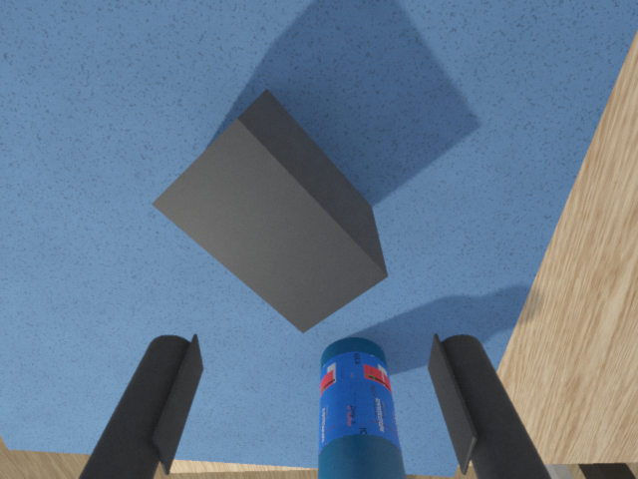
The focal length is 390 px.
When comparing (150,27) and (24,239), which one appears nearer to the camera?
(150,27)

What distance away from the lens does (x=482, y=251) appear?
252 mm

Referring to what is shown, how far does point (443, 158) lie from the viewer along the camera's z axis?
222 mm

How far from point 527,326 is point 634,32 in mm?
190

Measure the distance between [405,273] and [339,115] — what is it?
11.4cm

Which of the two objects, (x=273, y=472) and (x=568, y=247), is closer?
(x=568, y=247)

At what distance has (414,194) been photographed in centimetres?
23.3

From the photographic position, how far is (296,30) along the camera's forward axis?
0.631 ft

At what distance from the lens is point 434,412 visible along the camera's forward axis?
32.9 cm

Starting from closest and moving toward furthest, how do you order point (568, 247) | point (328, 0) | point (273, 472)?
point (328, 0) → point (568, 247) → point (273, 472)

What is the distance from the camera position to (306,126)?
0.706 ft

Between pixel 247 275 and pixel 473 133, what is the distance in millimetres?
146

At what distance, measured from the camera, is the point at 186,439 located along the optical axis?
1.166 ft

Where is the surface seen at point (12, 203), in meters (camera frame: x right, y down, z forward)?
(-0.193, -0.023, 0.242)

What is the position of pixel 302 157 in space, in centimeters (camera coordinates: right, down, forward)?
(-0.8, -3.8, 17.9)

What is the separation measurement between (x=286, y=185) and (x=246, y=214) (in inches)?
0.83

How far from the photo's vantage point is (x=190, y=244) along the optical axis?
0.25 m

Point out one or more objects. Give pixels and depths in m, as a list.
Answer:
- block (279, 216): 0.158 m
- bottle (357, 414): 0.232 m
